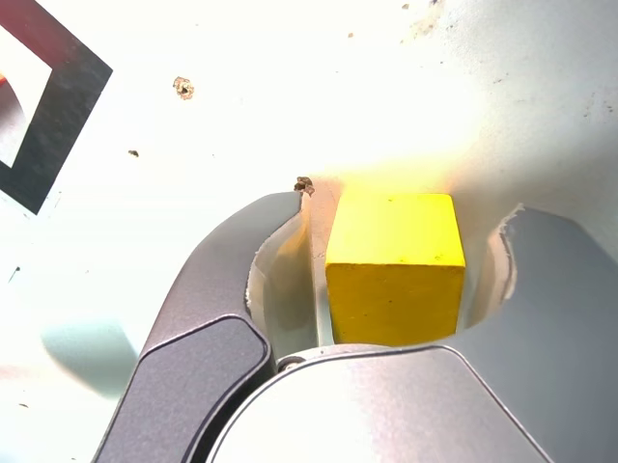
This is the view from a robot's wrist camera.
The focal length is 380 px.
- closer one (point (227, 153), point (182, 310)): point (182, 310)
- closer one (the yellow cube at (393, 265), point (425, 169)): the yellow cube at (393, 265)
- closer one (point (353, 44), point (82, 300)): point (353, 44)
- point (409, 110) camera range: 4.6 inches
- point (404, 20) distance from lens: 4.1 inches
